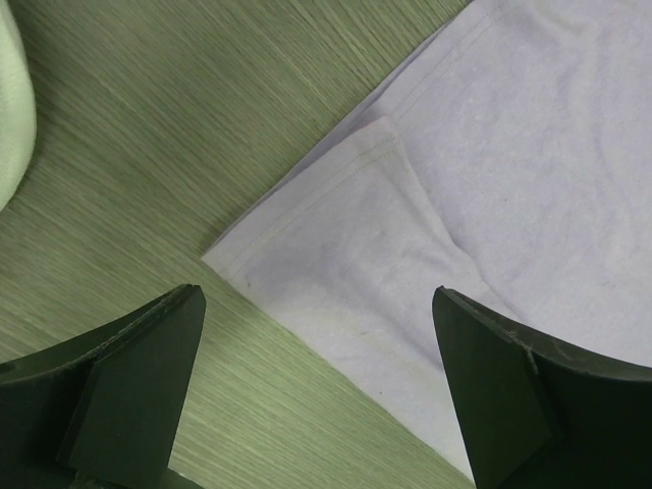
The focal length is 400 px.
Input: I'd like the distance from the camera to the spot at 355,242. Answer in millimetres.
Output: About 246 millimetres.
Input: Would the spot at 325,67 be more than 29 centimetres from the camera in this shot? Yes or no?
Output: No
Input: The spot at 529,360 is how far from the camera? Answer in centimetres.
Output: Around 8.1 centimetres.
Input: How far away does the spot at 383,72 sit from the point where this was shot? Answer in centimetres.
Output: The spot at 383,72 sits about 23.8 centimetres away.
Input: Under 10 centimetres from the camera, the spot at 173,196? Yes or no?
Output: No
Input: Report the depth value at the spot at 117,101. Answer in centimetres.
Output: Depth: 20.6 centimetres.
